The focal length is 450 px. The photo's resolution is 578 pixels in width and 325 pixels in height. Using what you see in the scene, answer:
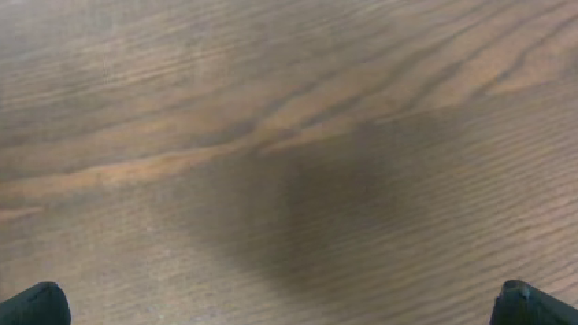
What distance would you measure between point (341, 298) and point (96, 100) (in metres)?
0.206

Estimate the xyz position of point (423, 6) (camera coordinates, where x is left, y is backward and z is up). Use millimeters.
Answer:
(-99, -328, 115)

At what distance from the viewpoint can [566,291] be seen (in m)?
0.243

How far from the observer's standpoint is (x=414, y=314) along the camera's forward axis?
0.240 metres

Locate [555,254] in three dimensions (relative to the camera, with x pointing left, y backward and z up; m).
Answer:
(-0.148, -0.251, -0.051)

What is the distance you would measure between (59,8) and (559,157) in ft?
1.206

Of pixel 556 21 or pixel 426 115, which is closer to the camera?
pixel 426 115

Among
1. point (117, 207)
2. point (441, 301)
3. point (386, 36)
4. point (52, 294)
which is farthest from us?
point (386, 36)

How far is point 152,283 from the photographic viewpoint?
9.81 inches

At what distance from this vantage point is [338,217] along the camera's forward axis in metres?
0.263

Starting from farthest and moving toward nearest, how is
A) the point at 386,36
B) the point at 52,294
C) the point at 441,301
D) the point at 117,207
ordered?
1. the point at 386,36
2. the point at 117,207
3. the point at 441,301
4. the point at 52,294

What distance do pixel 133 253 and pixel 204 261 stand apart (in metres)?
0.043

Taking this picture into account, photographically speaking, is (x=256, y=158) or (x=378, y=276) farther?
(x=256, y=158)

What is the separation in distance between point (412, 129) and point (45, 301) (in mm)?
241

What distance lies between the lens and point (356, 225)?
0.261 m

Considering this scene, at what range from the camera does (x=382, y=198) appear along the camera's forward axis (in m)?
0.267

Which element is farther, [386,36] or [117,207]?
[386,36]

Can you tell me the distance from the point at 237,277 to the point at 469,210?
0.457 ft

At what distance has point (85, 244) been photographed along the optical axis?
0.259m

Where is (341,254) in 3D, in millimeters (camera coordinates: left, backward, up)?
(-30, -254, -52)

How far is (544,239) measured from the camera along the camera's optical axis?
255mm

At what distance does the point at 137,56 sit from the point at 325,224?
0.180 metres

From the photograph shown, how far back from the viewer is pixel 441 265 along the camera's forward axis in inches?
9.84
